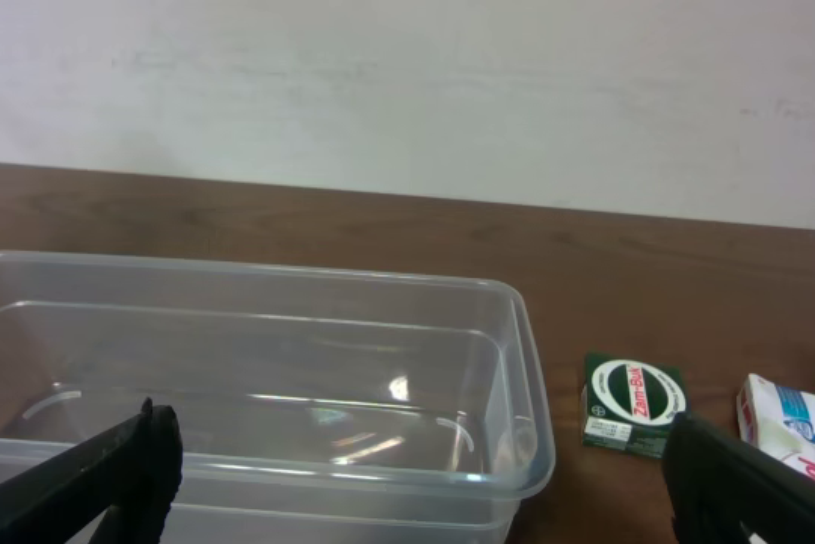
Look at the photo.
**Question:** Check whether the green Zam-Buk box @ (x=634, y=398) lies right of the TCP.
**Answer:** yes

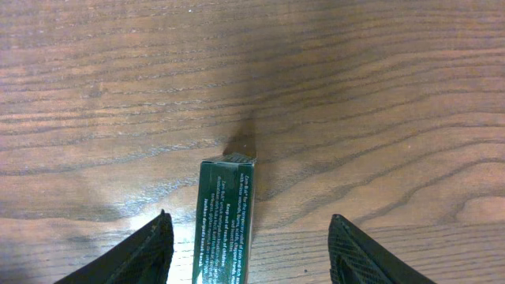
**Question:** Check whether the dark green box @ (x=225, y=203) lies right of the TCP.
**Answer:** no

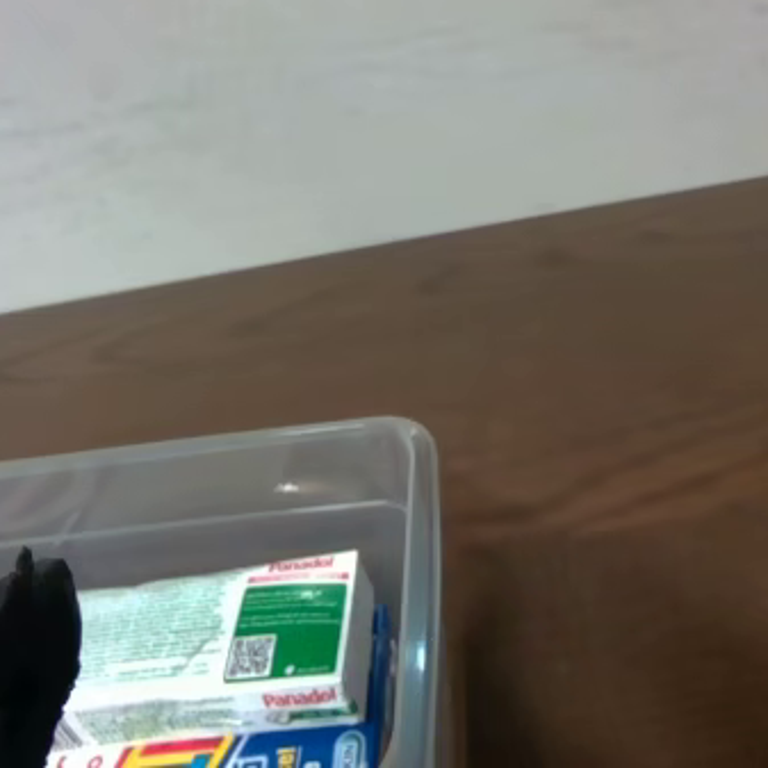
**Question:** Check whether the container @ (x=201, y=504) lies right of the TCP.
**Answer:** no

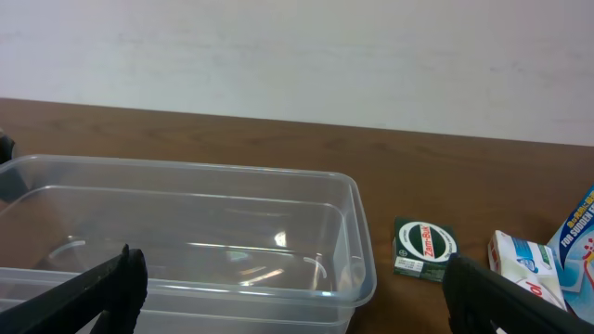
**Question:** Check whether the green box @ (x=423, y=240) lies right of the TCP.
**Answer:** yes

